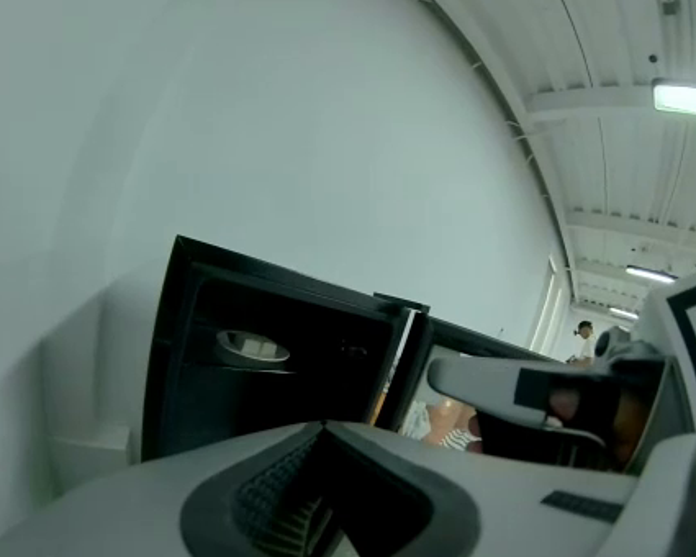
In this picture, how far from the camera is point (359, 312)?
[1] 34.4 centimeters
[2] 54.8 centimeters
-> 1
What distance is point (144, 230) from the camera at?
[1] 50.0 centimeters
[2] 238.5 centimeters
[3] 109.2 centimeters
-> 1
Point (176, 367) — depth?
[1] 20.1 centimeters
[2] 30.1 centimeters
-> 1
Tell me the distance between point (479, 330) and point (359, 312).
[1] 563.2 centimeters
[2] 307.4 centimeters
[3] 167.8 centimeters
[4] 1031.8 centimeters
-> 3
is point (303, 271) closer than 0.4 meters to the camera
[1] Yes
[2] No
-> 2
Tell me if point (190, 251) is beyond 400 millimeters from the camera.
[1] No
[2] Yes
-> 1
